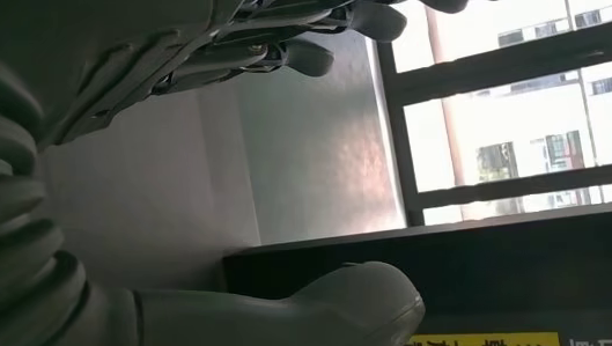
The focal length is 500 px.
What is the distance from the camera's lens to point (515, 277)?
0.236 metres

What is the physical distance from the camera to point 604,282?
215mm

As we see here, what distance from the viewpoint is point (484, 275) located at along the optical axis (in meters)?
0.244

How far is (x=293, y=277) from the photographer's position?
0.306 metres

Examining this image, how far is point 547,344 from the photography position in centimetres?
22.9

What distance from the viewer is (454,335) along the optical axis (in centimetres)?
25.4

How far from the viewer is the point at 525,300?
23.4 centimetres

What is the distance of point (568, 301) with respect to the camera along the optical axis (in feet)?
0.732
